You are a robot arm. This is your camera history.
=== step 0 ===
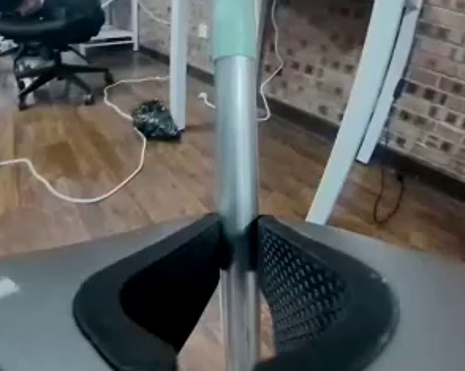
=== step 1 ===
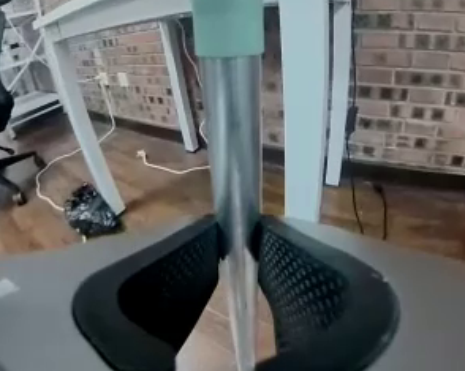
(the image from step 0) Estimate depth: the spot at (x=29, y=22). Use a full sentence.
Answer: From the lens, the spot at (x=29, y=22) is about 81.1 centimetres away.
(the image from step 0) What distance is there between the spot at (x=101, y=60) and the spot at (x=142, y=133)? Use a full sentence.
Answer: The distance separating the spot at (x=101, y=60) and the spot at (x=142, y=133) is roughly 142.9 centimetres.
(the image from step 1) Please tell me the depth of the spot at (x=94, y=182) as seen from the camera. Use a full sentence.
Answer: The spot at (x=94, y=182) has a depth from the camera of 114.2 centimetres.
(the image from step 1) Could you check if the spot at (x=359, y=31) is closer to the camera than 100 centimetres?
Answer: Yes.
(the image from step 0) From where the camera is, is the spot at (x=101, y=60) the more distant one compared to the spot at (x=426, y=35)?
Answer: Yes.
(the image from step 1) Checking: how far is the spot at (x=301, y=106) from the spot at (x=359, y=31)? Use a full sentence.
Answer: The vector from the spot at (x=301, y=106) to the spot at (x=359, y=31) has a length of 58.4 centimetres.
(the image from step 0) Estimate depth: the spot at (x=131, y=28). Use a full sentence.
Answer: The z-distance from the camera to the spot at (x=131, y=28) is 201.0 centimetres.
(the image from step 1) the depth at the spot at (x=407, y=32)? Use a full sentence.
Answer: The camera is separated from the spot at (x=407, y=32) by 51.9 centimetres.
